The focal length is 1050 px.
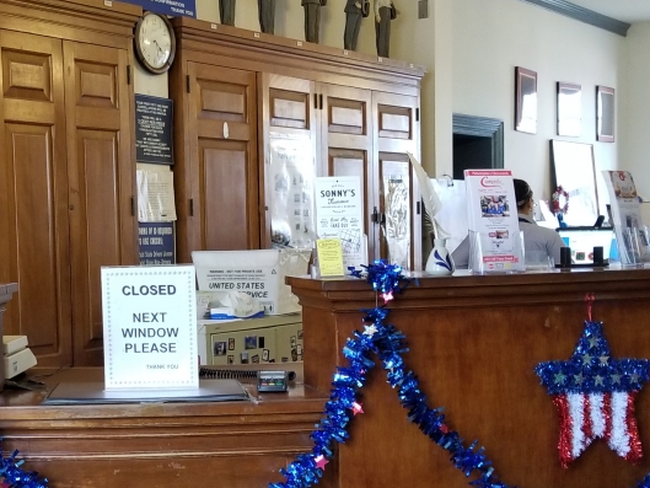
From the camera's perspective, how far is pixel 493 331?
7.28ft

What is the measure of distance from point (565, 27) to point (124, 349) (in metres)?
8.31

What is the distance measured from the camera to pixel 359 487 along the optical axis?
83.1 inches

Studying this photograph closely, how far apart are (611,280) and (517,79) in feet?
22.3

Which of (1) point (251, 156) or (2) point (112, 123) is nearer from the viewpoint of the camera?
(2) point (112, 123)

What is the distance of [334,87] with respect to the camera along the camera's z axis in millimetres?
6290

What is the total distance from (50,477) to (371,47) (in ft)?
18.1

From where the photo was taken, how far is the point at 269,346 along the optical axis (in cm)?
375

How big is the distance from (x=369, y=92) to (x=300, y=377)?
13.9 feet

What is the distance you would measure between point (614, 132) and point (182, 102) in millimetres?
6738

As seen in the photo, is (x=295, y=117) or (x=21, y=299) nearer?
(x=21, y=299)

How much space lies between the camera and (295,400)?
6.92ft

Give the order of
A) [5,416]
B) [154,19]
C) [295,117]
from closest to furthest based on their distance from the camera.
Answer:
1. [5,416]
2. [154,19]
3. [295,117]

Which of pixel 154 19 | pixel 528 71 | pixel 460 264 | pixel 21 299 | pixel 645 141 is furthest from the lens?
pixel 645 141

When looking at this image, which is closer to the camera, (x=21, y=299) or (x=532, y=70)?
(x=21, y=299)

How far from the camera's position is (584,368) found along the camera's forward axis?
2.28m

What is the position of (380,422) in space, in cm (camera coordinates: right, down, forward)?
(11, 36, 213)

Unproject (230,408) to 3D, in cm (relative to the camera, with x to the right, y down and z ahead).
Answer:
(-19, 33, 206)

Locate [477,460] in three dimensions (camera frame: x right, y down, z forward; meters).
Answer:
(0.31, 0.44, 2.18)

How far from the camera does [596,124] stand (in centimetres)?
1044

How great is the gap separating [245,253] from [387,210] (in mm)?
1286

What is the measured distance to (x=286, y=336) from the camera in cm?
385

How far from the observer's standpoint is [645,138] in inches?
432
